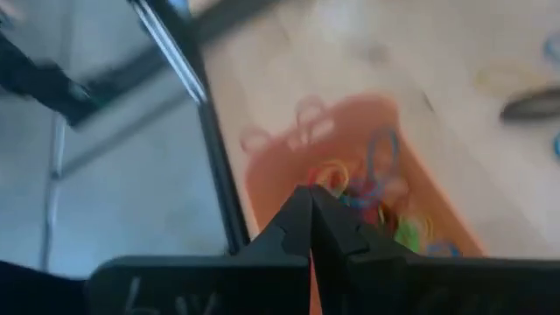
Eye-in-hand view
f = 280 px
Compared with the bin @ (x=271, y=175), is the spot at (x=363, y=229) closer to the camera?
yes
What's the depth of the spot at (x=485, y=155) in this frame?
0.255m
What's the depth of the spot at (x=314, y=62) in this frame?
0.375m
